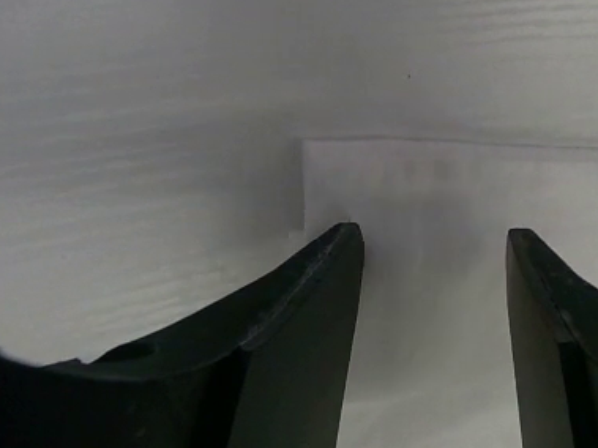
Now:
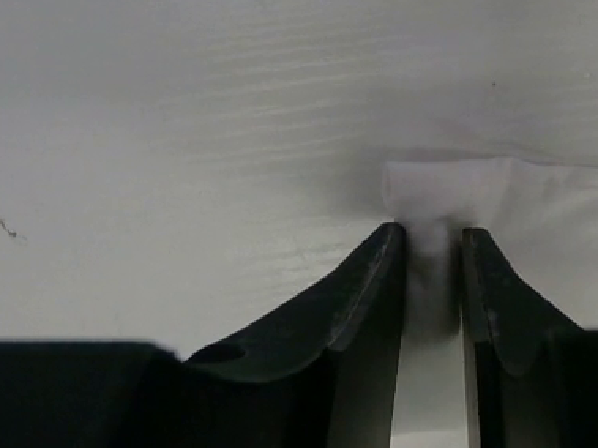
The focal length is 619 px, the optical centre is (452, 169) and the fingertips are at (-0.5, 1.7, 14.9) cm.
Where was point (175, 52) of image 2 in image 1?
[77, 40]
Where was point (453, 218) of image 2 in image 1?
[373, 197]
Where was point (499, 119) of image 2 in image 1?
[414, 103]
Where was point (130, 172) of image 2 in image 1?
[17, 174]
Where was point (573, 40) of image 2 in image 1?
[479, 35]
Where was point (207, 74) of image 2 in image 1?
[112, 64]
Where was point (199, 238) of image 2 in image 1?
[97, 245]
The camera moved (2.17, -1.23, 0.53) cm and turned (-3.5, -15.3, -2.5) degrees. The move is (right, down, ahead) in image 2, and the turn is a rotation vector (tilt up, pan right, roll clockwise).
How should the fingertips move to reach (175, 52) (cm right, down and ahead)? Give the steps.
In image 1: (77, 40)
Lens distortion: small
Corrected for the turn = (77, 40) rotated by (3.5, 15.3, 2.5) degrees = (278, 5)
Shift in x = 278 - 175 = 103 px
Pixels from centre = 278 - 452 = -174 px
Depth = (focal length × move right - pixels from centre × move ahead) / shift = (619 × 2.17 - (-174) × 0.53) / 103 = (1343.23 - (-92.22)) / 103 = 1435.45 / 103 = 13.9 cm
Right of the camera = (x - centre x) × depth / focal length = (175 - 452) × 13.9 / 619 = -6.2 cm
Down from the camera = (y - centre y) × depth / focal length = (52 - 169) × 13.9 / 619 = -2.6 cm
From the fingertips = (right, down, depth) - fingertips = (-6.2, -2.6, 13.9) - (-0.5, 1.7, 14.9) = (-5.7, -4.3, -1.0) cm
Between the fingers? no
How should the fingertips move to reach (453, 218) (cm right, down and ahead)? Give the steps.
In image 1: (373, 197)
Lens distortion: small
Corrected for the turn = (373, 197) rotated by (3.5, 15.3, 2.5) degrees = (539, 159)
Shift in x = 539 - 453 = 86 px
Pixels from centre = 539 - 452 = 87 px
Depth = (focal length × move right - pixels from centre × move ahead) / shift = (619 × 2.17 - 87 × 0.53) / 86 = (1343.23 - 46.11) / 86 = 1297.12 / 86 = 15.1 cm
Right of the camera = (x - centre x) × depth / focal length = (453 - 452) × 15.1 / 619 = 0.0 cm
Down from the camera = (y - centre y) × depth / focal length = (218 - 169) × 15.1 / 619 = 1.2 cm
From the fingertips = (right, down, depth) - fingertips = (0.0, 1.2, 15.1) - (-0.5, 1.7, 14.9) = (0.5, -0.5, 0.2) cm
Between the fingers? yes
